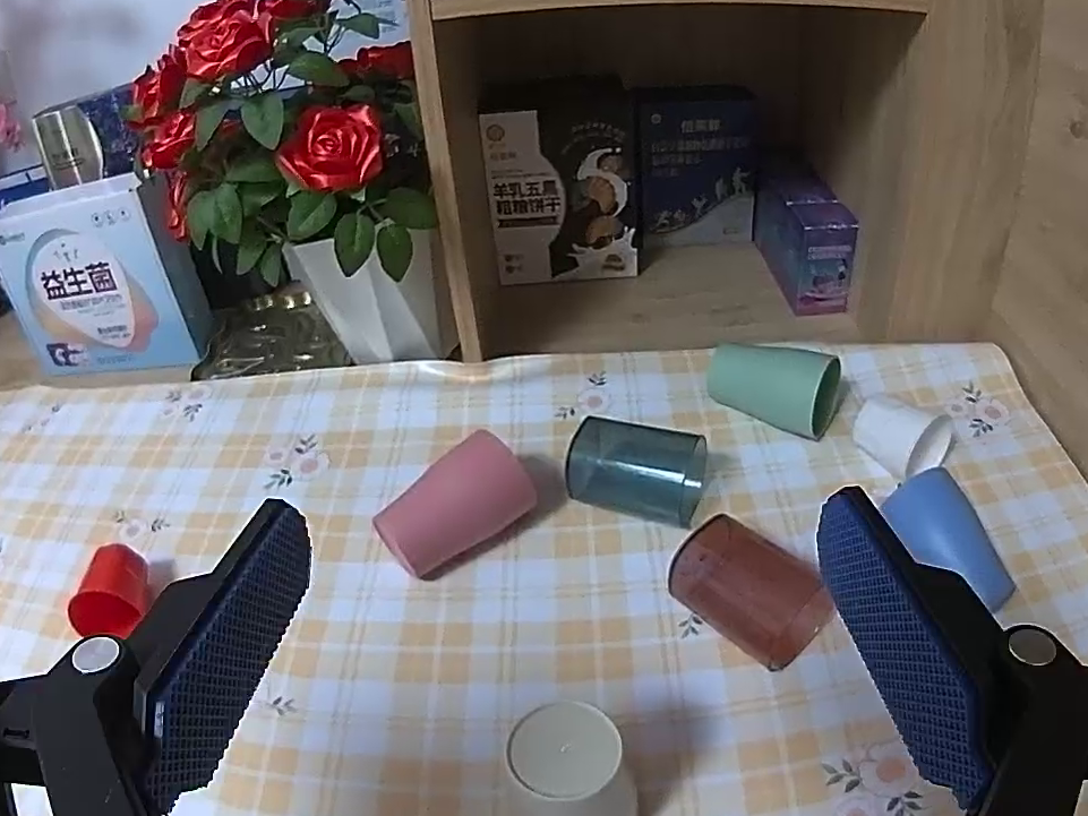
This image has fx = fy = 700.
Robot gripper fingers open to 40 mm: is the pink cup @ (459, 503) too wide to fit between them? yes
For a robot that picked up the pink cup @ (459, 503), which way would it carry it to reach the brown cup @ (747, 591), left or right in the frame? right
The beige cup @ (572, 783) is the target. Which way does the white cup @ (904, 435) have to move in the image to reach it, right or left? left
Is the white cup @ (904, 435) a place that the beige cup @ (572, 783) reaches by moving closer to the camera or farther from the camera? farther
